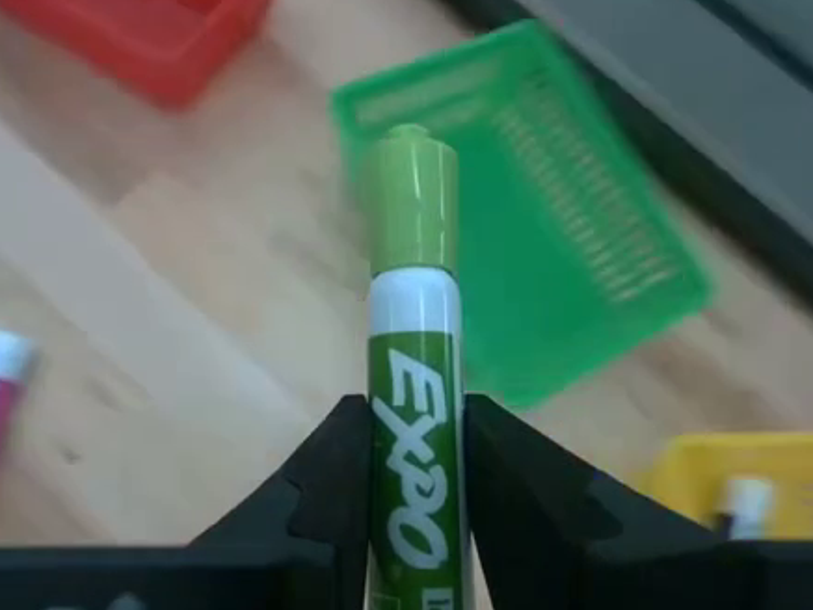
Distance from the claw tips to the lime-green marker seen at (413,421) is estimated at 16 mm.
